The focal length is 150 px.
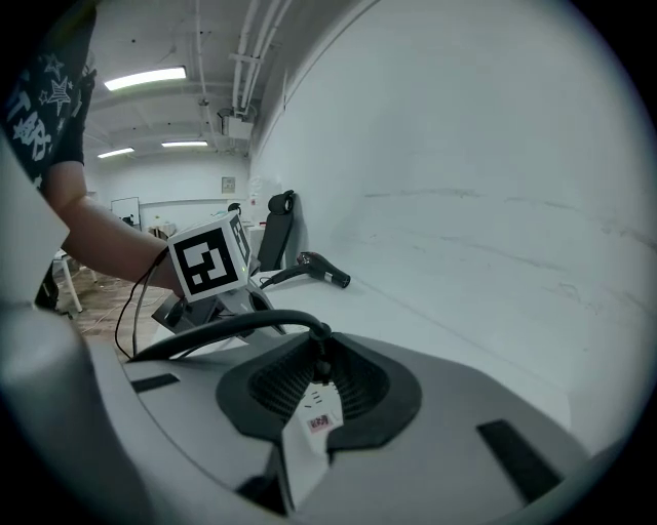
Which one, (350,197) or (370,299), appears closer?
(370,299)

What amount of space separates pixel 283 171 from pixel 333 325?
1398 millimetres

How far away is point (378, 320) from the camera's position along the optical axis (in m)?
0.34

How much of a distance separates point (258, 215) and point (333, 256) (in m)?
1.07

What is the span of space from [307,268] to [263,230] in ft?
3.37

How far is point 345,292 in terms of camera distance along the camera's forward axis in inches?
18.71

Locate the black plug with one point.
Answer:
(321, 365)

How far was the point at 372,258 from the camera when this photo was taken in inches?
20.02

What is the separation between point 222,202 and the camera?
4.07 metres

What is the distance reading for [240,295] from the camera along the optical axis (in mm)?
173

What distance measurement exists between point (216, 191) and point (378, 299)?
5.33 metres

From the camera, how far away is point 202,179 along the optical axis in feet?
11.75

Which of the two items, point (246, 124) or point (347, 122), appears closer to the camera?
point (347, 122)

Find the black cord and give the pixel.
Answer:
(225, 325)

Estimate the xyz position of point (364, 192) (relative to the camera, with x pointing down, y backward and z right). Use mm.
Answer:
(-230, -504, 134)

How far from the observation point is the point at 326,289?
1.603ft

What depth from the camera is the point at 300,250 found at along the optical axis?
3.473 ft

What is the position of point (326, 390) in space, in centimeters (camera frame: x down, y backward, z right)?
(16.7, -16.3, 0.1)
